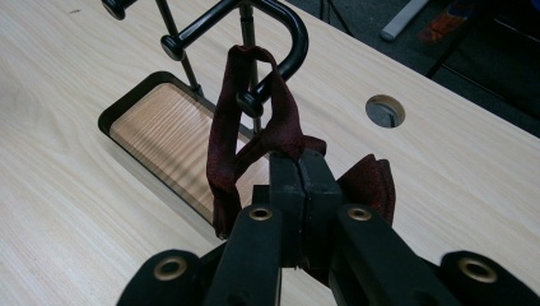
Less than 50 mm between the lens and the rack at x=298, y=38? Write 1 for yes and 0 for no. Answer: 0
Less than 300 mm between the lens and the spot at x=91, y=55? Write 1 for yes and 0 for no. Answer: 0
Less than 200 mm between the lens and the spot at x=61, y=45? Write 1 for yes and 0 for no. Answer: 0
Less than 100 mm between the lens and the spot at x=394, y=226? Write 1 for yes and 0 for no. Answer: 0
